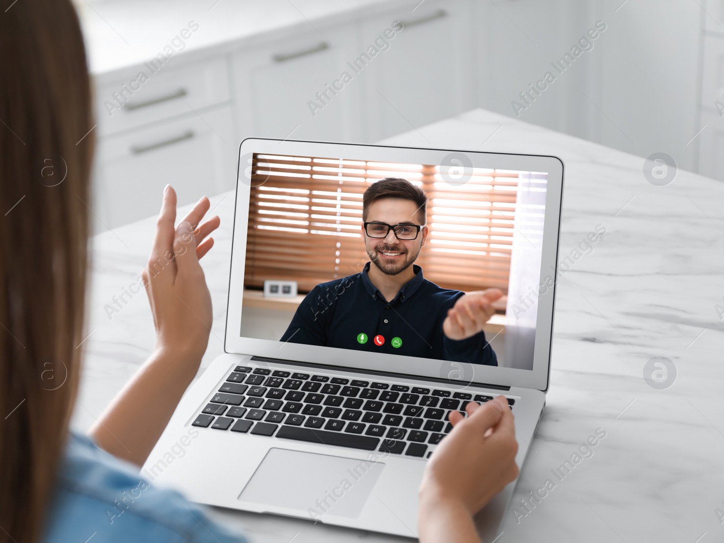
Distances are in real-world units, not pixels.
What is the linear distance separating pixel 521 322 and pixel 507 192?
0.16 m

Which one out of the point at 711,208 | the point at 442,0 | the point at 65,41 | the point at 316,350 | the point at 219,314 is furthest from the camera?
the point at 442,0

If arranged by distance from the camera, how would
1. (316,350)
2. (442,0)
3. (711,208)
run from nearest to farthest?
(316,350)
(711,208)
(442,0)

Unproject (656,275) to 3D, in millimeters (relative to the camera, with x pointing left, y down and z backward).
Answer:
(-486, 6, -1168)

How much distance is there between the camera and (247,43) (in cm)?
258

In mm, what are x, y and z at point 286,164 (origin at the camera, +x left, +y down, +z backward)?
(105, -149, -978)

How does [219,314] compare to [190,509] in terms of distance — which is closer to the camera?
[190,509]

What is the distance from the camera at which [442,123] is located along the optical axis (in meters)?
1.76

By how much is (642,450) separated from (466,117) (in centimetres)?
117

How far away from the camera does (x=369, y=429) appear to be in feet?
2.59

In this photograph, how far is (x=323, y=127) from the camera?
297 centimetres

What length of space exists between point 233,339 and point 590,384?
478 millimetres

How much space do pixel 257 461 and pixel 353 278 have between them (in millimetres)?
271

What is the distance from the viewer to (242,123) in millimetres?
2753

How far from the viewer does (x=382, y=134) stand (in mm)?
3110

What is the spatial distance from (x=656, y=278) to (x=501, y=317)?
1.43 ft

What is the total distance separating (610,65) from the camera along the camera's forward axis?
337 cm

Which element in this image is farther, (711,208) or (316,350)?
(711,208)

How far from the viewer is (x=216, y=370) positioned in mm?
916

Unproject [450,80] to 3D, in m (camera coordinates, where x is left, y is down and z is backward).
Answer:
(-0.39, -0.86, -3.16)

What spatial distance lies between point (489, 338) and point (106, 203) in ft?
6.69

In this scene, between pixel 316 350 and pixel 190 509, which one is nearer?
pixel 190 509

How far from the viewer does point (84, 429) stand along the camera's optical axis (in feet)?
2.70
